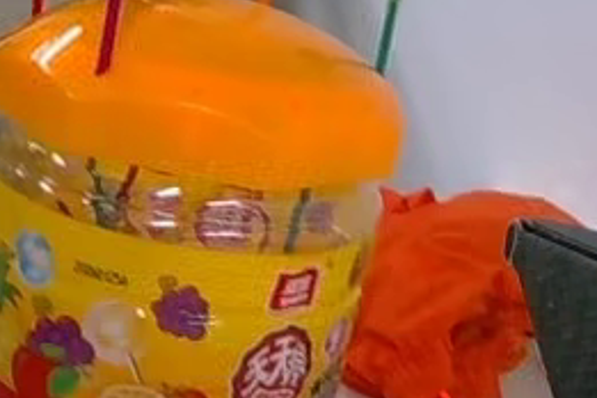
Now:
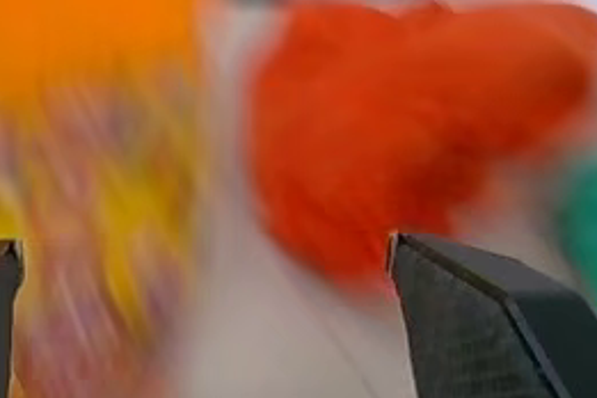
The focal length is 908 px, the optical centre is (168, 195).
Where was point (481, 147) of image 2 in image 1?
[515, 302]
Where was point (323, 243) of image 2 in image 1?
[391, 371]
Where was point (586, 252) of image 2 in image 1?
hidden
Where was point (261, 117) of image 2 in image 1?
hidden
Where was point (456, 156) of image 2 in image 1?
[497, 307]
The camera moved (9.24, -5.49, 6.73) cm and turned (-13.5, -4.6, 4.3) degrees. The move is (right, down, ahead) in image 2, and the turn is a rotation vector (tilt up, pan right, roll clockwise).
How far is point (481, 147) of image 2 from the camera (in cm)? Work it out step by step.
Same point in image 1: (515, 302)
Lens distortion: small
Without the rotation = (515, 302) rotated by (13.5, 4.6, -4.3) degrees = (602, 57)
Parallax in x = 602 - 481 = 121 px
Pixels from centre = 602 - 168 = 434 px
Depth = (focal length * move right - pixels from centre * move ahead) / parallax = (908 * 9.24 - 434 * 6.73) / 121 = (8389.92 - 2920.82) / 121 = 5469.1 / 121 = 45.2 cm
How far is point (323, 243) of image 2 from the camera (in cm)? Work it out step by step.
Same point in image 1: (391, 371)
Lens distortion: small
Without the rotation = (391, 371) rotated by (13.5, 4.6, -4.3) degrees = (471, 136)
Parallax in x = 471 - 323 = 148 px
Pixels from centre = 471 - 168 = 303 px
Depth = (focal length * move right - pixels from centre * move ahead) / parallax = (908 * 9.24 - 303 * 6.73) / 148 = (8389.92 - 2039.19) / 148 = 6350.73 / 148 = 42.9 cm
